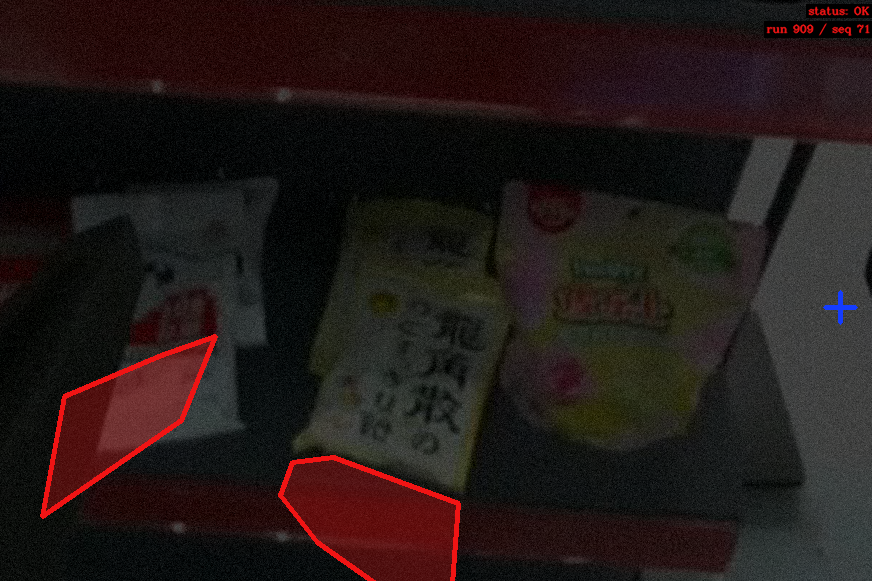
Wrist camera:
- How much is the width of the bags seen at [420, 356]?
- 0.117 meters.
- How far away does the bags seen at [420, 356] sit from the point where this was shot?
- 0.750 meters.
